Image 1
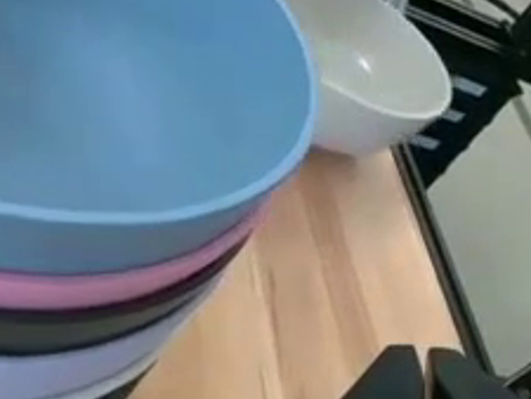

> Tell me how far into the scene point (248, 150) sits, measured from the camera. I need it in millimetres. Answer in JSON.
{"answer_mm": 228}
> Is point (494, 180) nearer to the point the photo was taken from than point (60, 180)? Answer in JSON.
{"answer": false}
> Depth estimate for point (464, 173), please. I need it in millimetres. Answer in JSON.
{"answer_mm": 2349}
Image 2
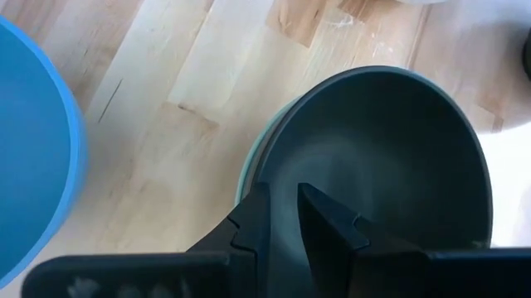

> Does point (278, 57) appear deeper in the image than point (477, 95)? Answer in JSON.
{"answer": false}
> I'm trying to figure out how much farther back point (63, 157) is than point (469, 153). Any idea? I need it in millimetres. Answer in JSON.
{"answer_mm": 23}
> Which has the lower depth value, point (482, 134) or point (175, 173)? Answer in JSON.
{"answer": "point (175, 173)"}
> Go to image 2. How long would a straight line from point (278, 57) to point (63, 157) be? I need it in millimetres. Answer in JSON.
{"answer_mm": 172}
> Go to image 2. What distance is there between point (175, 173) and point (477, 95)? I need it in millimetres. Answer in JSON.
{"answer_mm": 301}
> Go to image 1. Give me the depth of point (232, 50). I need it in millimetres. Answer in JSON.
{"answer_mm": 239}
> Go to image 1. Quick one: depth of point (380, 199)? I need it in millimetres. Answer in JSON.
{"answer_mm": 541}
